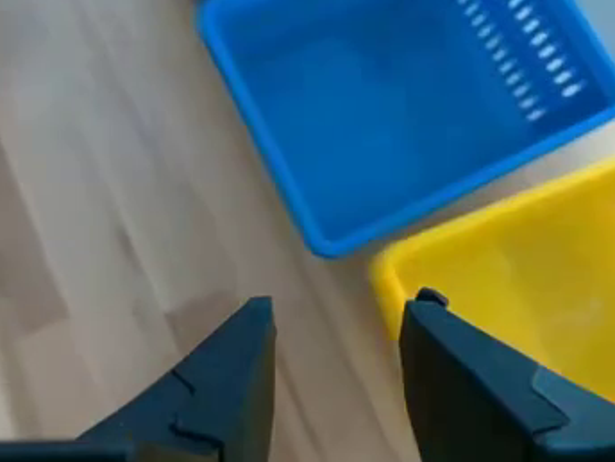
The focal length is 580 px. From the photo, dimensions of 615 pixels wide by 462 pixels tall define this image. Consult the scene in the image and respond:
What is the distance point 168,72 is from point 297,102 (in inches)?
2.96

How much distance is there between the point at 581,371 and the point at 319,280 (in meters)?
0.150

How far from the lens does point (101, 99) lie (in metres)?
0.314

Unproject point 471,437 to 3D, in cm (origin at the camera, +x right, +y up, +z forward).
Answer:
(2.1, -2.7, 7.5)

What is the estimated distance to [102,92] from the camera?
1.033ft

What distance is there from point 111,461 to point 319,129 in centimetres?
30.8

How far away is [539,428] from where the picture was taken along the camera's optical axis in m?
0.062

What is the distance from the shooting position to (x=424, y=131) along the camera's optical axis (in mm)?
340

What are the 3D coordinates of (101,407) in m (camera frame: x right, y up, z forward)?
(-0.104, -0.089, 0.289)

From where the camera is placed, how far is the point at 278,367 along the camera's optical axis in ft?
1.015

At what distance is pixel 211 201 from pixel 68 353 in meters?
0.108

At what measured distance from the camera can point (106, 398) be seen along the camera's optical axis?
0.290 meters

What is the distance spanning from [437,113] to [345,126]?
55mm

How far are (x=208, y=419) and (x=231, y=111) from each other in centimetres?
28.1

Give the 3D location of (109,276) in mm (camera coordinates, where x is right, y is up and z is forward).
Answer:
(-104, -24, 300)

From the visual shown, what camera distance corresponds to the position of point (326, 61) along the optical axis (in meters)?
0.339

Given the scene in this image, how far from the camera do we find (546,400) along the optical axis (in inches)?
2.67

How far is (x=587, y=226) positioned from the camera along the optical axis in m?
0.330
